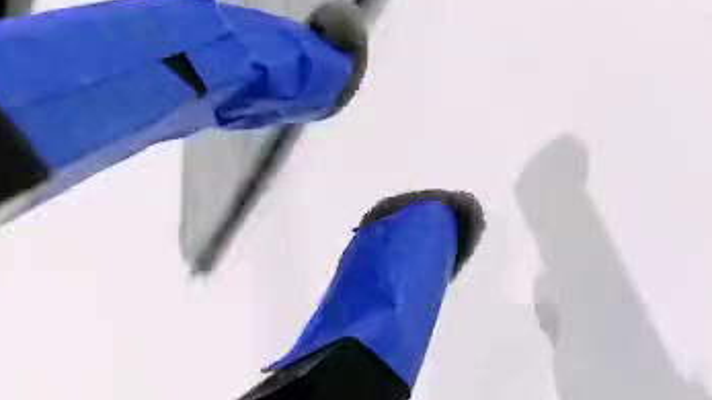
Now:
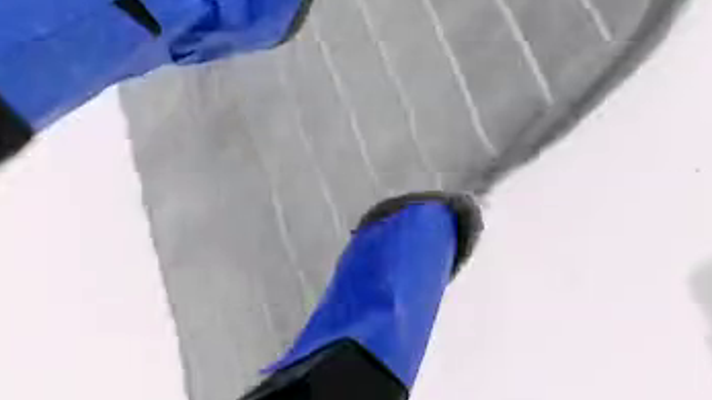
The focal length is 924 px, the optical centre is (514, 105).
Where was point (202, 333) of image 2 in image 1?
[188, 175]
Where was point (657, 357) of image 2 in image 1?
[580, 105]
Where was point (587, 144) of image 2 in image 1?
out of view
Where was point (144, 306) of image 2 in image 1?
[155, 159]
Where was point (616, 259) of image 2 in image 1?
out of view
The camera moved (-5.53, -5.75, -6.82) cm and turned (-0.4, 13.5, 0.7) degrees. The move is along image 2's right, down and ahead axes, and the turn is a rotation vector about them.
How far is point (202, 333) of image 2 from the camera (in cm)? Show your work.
Same point in image 1: (188, 175)
Lens distortion: small
Without the rotation = (188, 175) rotated by (0.4, -13.5, -0.7) degrees = (-83, 183)
Parallax in x = -83 - 202 = -285 px
Pixels from centre = -83 - 514 = -597 px
Depth = (focal length * move right - pixels from centre * move ahead) / parallax = (924 * (-5.53) - (-597) * (-6.82)) / (-285) = (-5109.72 - 4071.54) / (-285) = -9181.26 / (-285) = 32.2 cm
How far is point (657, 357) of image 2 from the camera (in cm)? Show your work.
Same point in image 1: (580, 105)
Lens distortion: small
Without the rotation = (580, 105) rotated by (0.4, -13.5, -0.7) degrees = (361, 99)
Parallax in x = 361 - 657 = -296 px
Pixels from centre = 361 - 514 = -153 px
Depth = (focal length * move right - pixels from centre * move ahead) / parallax = (924 * (-5.53) - (-153) * (-6.82)) / (-296) = (-5109.72 - 1043.46) / (-296) = -6153.18 / (-296) = 20.8 cm
